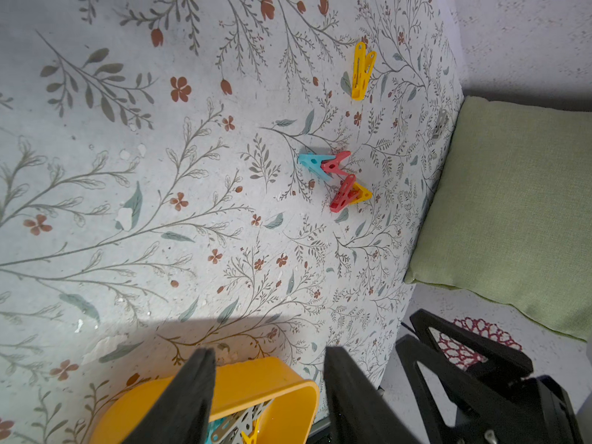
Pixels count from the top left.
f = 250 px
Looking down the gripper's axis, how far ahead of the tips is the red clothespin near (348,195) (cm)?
~26.5cm
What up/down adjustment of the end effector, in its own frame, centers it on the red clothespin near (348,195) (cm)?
4.0cm down
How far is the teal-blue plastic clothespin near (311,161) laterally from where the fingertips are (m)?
0.039m right
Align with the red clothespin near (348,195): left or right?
right
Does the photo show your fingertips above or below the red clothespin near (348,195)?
below
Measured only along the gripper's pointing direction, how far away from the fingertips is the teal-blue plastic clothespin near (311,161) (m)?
~0.211m
